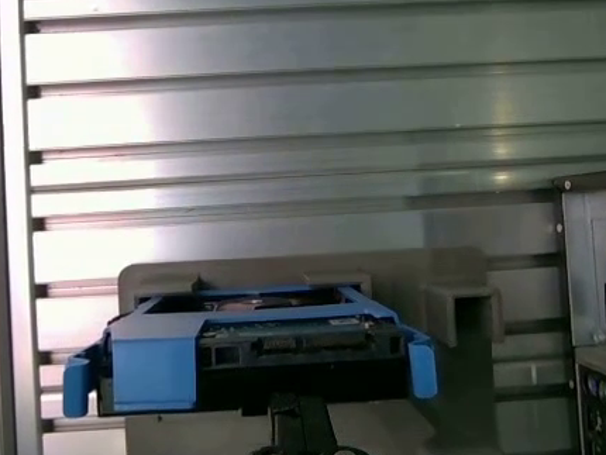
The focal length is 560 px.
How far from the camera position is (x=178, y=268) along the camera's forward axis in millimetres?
327

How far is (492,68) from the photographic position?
1.135 ft

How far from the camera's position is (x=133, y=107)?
327 millimetres

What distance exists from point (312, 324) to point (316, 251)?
139 millimetres

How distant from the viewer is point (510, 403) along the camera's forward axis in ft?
1.148

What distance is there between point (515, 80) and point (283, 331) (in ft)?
0.801

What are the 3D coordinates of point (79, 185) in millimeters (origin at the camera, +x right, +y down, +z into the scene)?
(-134, -25, 325)

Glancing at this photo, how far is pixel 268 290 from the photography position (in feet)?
1.020

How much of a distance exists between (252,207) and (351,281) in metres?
0.074

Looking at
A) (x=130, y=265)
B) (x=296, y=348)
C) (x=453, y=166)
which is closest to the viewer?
(x=296, y=348)

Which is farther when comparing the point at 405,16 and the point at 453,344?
the point at 405,16

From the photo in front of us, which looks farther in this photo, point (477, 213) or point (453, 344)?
point (477, 213)

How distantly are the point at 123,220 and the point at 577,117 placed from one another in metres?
0.285

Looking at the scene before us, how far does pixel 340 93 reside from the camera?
1.108 ft

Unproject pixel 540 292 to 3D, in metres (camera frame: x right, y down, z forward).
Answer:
(0.144, 0.039, 0.350)

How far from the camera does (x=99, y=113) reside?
1.066 ft

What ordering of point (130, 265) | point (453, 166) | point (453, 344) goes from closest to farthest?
1. point (453, 344)
2. point (130, 265)
3. point (453, 166)

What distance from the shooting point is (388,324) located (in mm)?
196

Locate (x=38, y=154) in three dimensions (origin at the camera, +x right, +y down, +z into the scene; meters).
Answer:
(-0.159, -0.044, 0.324)

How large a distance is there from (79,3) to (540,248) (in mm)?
318

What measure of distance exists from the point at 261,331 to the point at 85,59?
0.733 ft

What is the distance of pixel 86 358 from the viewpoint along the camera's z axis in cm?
17.5
